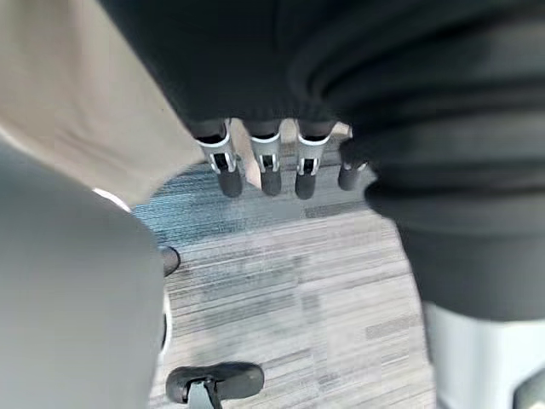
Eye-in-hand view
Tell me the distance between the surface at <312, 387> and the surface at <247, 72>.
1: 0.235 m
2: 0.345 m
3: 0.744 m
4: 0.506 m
3: 0.744 m
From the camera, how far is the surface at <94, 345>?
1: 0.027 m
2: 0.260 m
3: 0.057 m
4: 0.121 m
4: 0.121 m
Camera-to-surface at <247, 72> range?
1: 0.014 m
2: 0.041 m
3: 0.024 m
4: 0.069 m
4: 0.069 m
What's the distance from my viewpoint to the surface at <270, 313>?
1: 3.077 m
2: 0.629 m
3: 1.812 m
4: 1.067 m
2: 0.629 m
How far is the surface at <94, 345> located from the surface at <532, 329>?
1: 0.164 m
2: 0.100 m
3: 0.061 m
1: 0.164 m
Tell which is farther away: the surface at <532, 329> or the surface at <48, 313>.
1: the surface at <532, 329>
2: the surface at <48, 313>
2: the surface at <48, 313>
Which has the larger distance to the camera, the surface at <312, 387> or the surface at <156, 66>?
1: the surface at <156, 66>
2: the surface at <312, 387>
2: the surface at <312, 387>
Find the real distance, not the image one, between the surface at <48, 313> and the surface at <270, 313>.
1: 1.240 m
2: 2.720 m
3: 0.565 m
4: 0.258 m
3: 0.565 m
